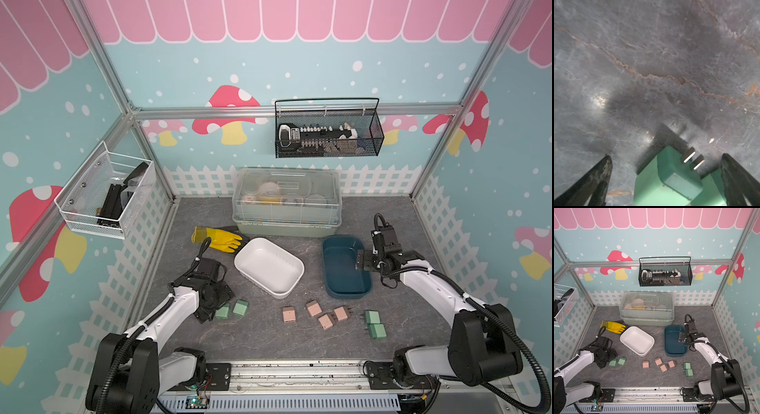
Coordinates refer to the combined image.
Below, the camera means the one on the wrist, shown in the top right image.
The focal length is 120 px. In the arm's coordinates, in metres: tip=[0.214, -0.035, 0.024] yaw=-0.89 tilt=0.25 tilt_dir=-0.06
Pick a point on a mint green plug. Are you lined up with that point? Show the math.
Mint green plug: pixel (664, 178)
Spot straight below the gripper: (664, 166)
Gap right in the image ≈ -0.002 m
Gap up in the image ≈ -0.002 m
Image right, in the arm's axes = (cos(yaw), sin(yaw)) = (cos(-0.89), sin(-0.89)) = (0.629, -0.777)
Image up, in the arm's axes = (-sin(yaw), cos(yaw)) = (0.777, 0.629)
Move = gap right × image right + gap up × image up = -0.002 × (0.629, -0.777) + (-0.002) × (0.777, 0.629) = (-0.003, 0.000) m
Goal = tip + move = (0.214, -0.035) + (-0.003, 0.000) = (0.211, -0.035) m
Length of the move = √((-0.003)² + 0.000²) = 0.003 m
Lined up (within 0.02 m)? 0.003 < 0.02, so yes
